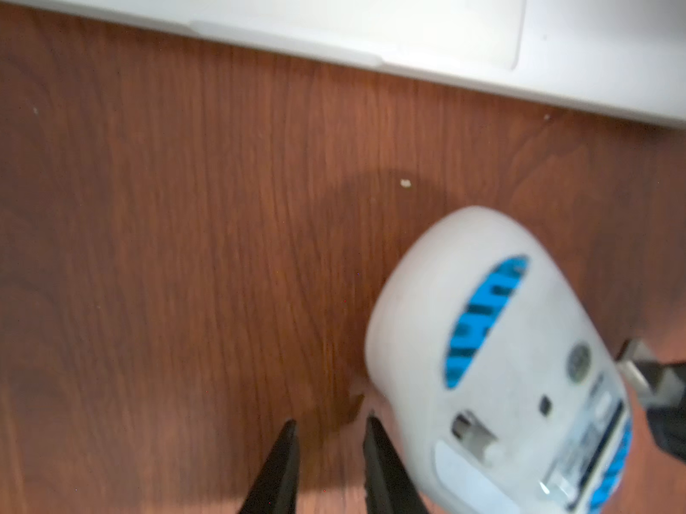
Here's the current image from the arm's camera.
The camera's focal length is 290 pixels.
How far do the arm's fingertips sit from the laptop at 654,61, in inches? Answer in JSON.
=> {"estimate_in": 6.1}
